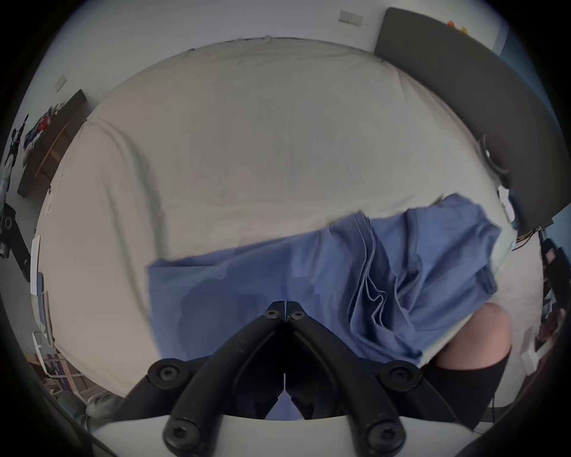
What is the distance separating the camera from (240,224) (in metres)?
0.168

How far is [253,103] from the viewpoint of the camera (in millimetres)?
249

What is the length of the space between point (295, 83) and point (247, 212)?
1.112 ft

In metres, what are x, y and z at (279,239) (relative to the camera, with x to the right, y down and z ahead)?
(-0.006, 0.010, 0.167)

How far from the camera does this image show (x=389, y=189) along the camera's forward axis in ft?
0.644

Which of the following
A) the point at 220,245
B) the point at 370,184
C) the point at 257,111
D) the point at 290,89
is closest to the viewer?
the point at 220,245

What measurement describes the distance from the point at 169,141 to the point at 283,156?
0.633ft

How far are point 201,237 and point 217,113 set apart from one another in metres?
0.227

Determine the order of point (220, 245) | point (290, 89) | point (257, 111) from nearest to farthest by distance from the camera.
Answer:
point (220, 245), point (257, 111), point (290, 89)

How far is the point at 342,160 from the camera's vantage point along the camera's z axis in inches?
8.15

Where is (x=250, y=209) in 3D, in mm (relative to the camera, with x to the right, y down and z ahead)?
(-37, -21, 174)

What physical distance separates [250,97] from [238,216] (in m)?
0.256

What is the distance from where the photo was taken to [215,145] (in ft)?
0.677

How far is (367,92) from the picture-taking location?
0.307 m

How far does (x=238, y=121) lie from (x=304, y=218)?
19.3 centimetres

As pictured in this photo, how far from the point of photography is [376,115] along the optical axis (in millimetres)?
263

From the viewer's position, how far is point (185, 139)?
0.211 metres

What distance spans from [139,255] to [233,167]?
0.158 meters

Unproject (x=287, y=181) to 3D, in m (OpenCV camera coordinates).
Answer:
(0.002, -0.055, 0.189)

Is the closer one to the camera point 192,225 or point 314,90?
point 192,225

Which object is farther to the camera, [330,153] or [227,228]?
[330,153]

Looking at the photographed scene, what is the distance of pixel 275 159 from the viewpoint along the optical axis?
0.657 feet

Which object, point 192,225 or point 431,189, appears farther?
point 431,189
